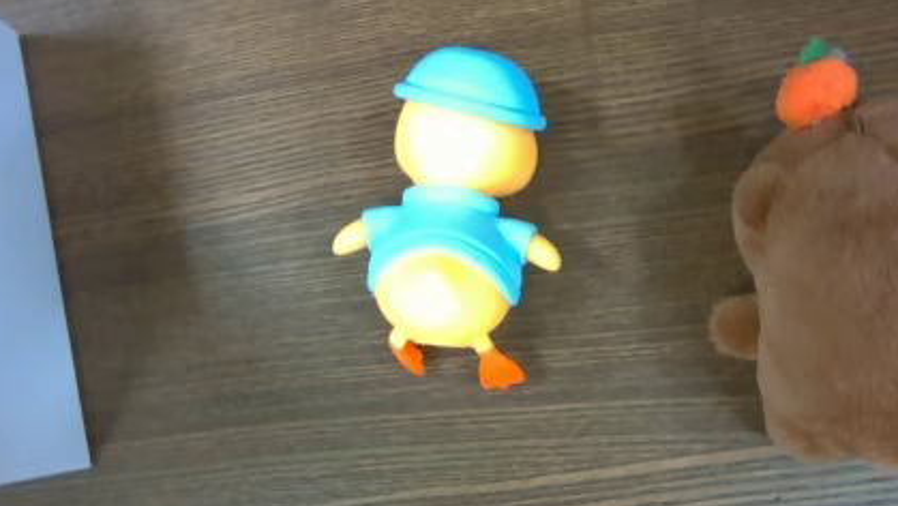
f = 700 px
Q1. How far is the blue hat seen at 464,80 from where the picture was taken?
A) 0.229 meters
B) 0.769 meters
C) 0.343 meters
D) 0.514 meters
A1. A

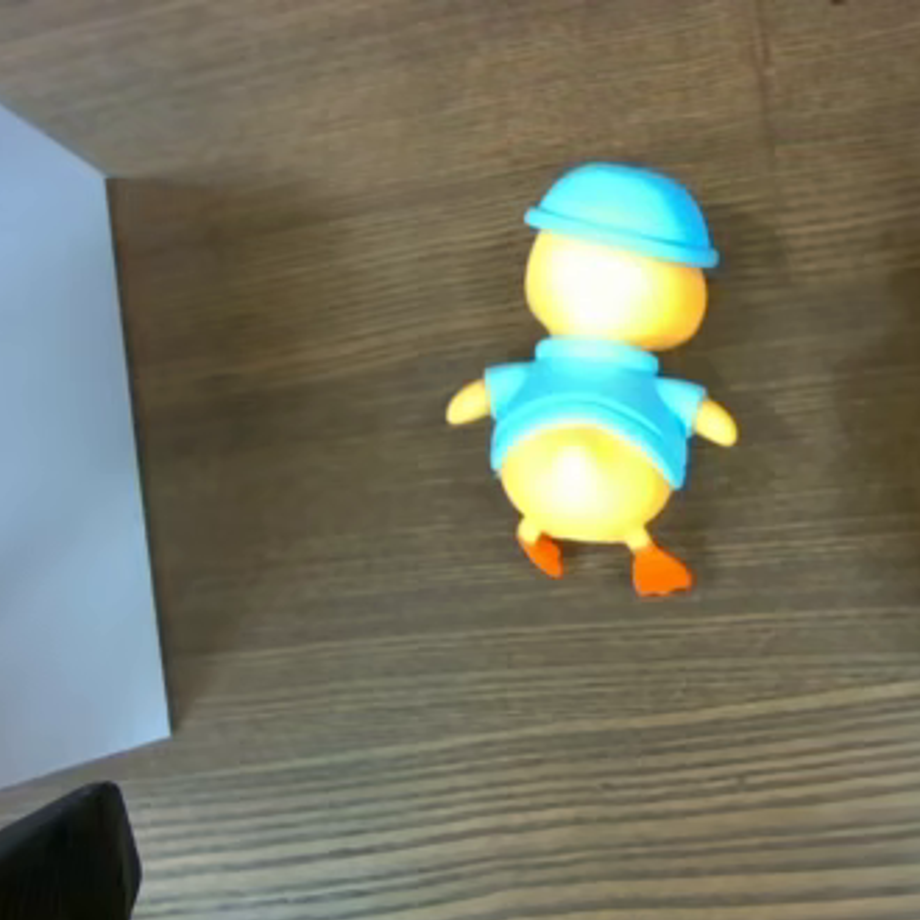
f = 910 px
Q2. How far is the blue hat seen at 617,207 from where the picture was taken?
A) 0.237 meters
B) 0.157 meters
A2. A

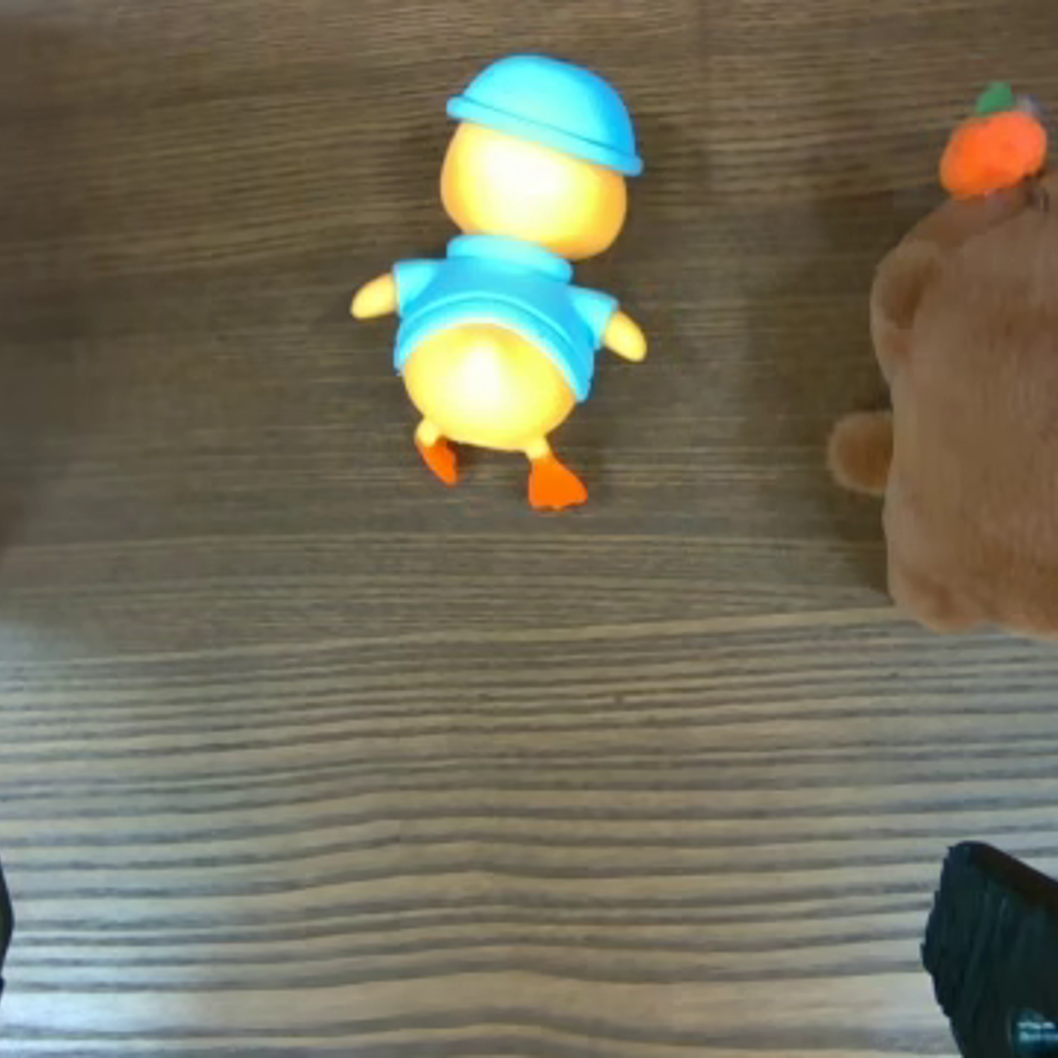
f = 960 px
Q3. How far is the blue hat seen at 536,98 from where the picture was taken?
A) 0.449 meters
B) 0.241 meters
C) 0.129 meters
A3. B

